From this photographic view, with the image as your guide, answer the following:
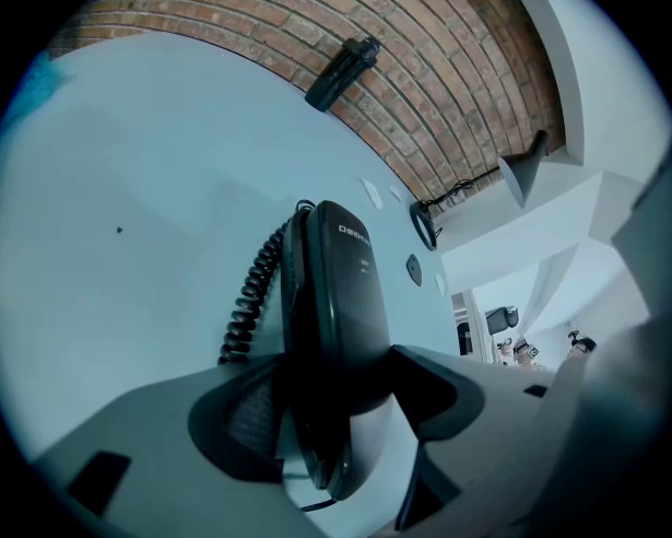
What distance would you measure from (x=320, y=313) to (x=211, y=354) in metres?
0.070

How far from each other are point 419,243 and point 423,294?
0.483ft

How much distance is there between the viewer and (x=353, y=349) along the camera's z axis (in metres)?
0.094

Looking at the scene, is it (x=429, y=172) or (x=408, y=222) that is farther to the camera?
(x=429, y=172)

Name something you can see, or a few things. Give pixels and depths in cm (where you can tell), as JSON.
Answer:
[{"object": "coiled black cord", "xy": [250, 295]}, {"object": "telephone", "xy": [337, 308], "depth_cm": 9.6}]

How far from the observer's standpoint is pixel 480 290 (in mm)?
1193

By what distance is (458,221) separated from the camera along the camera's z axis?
1.800 ft

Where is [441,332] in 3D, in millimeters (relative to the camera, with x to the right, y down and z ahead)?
(222, 135, 297)

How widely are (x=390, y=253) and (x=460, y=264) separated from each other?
1.769ft

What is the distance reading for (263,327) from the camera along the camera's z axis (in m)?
0.099

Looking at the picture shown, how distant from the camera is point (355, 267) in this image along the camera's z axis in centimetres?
11.1

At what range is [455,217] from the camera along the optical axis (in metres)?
0.566

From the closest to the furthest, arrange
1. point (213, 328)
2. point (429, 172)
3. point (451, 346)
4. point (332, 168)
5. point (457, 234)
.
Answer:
point (213, 328) → point (332, 168) → point (451, 346) → point (429, 172) → point (457, 234)

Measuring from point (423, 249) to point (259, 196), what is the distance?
383 mm

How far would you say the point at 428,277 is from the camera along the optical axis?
34.3 centimetres

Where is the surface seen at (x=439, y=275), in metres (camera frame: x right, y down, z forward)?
(0.290, 0.017, 0.415)

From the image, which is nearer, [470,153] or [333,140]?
[333,140]

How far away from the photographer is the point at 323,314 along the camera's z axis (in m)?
0.096
